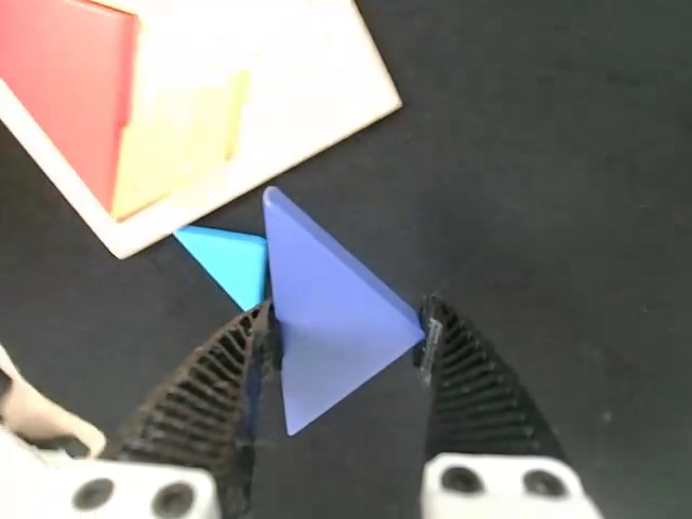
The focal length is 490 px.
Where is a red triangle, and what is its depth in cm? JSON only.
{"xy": [66, 49], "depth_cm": 15.3}
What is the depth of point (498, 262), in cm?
19.4
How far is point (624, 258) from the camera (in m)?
0.194
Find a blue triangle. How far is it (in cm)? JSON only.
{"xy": [234, 256], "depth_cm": 18.3}
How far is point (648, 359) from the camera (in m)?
0.216
